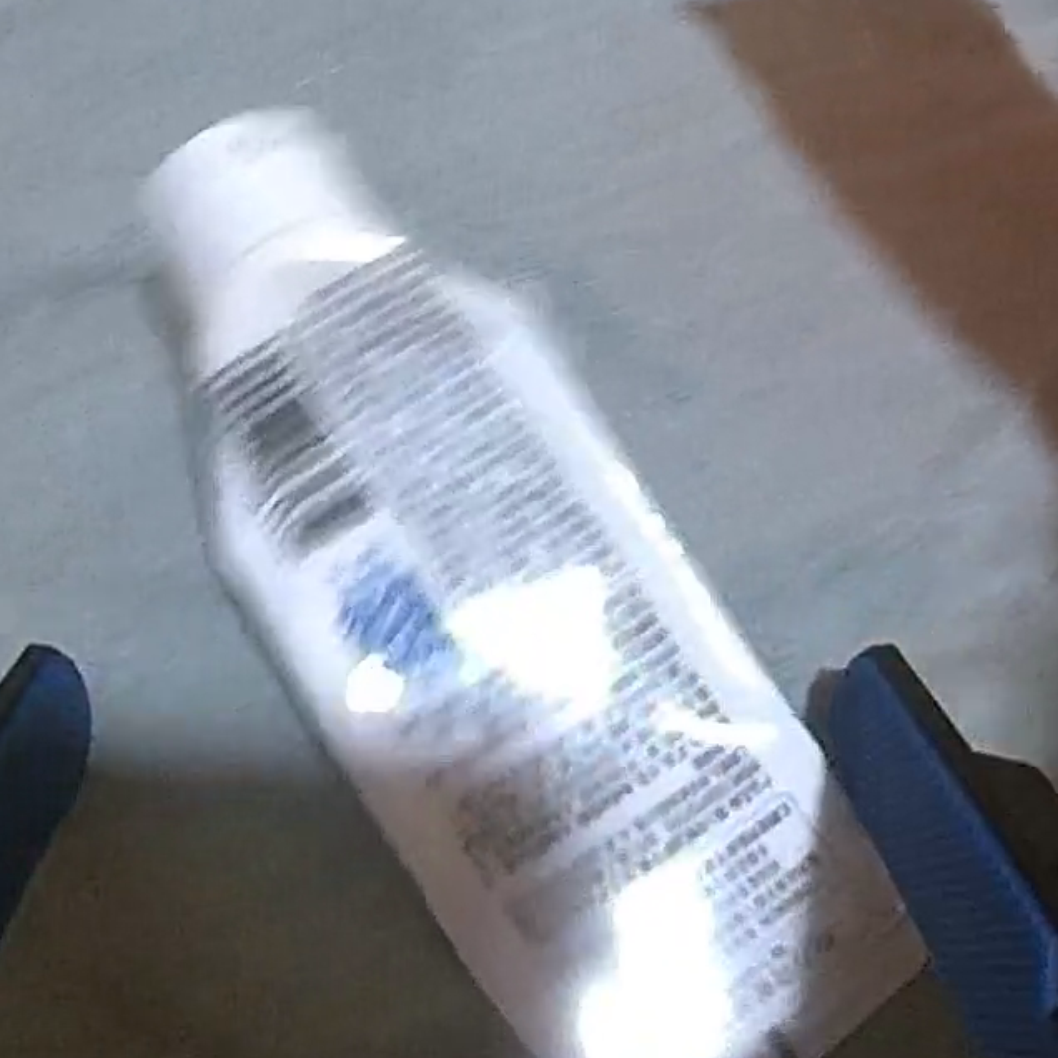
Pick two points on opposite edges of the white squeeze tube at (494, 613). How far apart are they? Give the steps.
Actual span ≈ 4.6 cm
Endpoints: (318, 730), (652, 509)
Apparent span = √((652 − 318)² + (730 − 509)²) = 400 px
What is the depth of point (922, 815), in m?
0.09
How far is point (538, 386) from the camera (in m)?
0.12
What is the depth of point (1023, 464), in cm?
12.8
